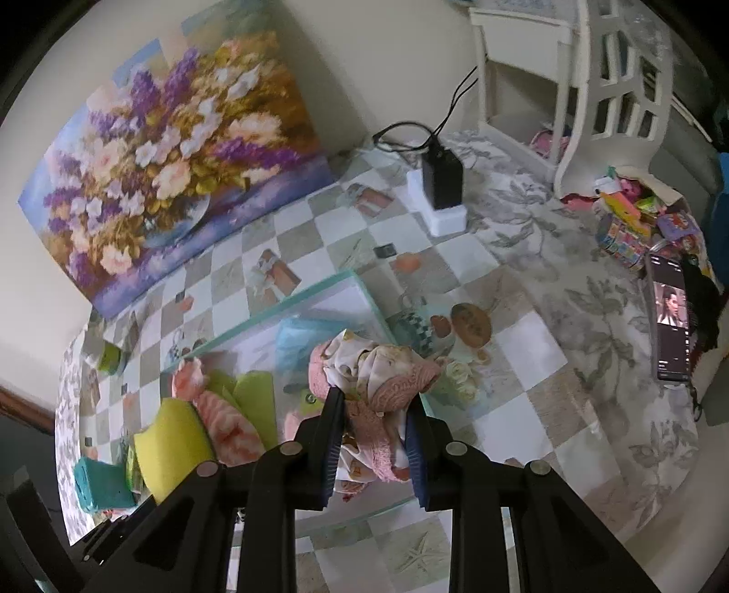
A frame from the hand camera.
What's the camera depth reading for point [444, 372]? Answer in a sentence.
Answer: Point [444, 372] lies at roughly 26.2 centimetres from the camera.
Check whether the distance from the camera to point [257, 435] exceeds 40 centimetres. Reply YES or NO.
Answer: NO
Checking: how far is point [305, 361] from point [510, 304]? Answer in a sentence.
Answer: The straight-line distance between point [305, 361] and point [510, 304] is 22.6 centimetres.
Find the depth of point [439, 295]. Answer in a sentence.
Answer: From the look of it, point [439, 295] is 30.1 centimetres from the camera.
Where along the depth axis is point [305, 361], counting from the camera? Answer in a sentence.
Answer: In camera coordinates, point [305, 361] has a depth of 27.1 centimetres.
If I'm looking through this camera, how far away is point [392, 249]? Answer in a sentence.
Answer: Point [392, 249] sits 34.1 centimetres from the camera.
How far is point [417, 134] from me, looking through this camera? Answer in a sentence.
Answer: From the viewpoint of this photo, point [417, 134] is 47.3 centimetres away.
